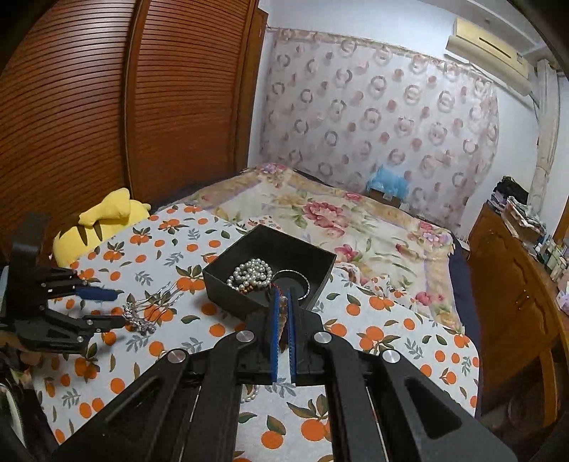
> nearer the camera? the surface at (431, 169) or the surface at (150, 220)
the surface at (150, 220)
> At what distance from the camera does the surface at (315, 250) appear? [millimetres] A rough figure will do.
307 mm
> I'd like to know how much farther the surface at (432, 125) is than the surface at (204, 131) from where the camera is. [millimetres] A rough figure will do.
347 mm
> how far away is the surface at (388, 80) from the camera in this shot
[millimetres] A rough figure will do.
1368 mm
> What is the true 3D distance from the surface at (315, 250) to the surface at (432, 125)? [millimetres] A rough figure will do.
1923 mm
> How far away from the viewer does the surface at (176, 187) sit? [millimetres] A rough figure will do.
1028 mm
